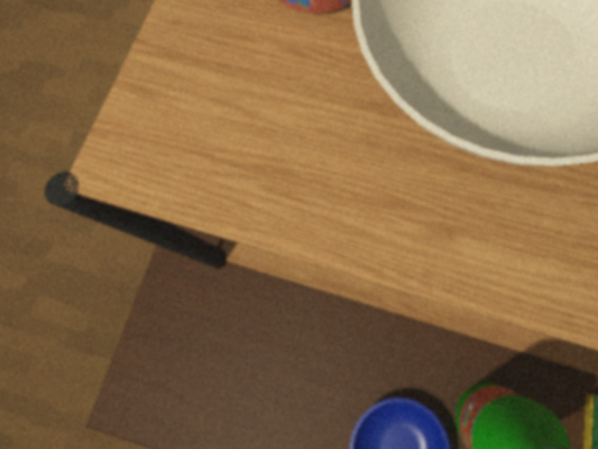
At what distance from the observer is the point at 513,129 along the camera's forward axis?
0.811 ft

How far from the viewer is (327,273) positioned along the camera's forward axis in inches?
19.76

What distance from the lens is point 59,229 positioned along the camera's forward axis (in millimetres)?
1445

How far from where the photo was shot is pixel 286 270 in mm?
511

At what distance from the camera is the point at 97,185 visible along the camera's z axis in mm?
296

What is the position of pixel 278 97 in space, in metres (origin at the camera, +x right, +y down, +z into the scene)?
(-0.011, -0.072, 0.286)

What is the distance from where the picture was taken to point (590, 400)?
16.59 inches

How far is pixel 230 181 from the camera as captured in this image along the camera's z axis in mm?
280

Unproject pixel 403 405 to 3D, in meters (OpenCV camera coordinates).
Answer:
(0.094, 0.159, 0.452)

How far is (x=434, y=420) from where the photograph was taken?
435 mm

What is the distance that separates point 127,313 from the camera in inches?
53.25
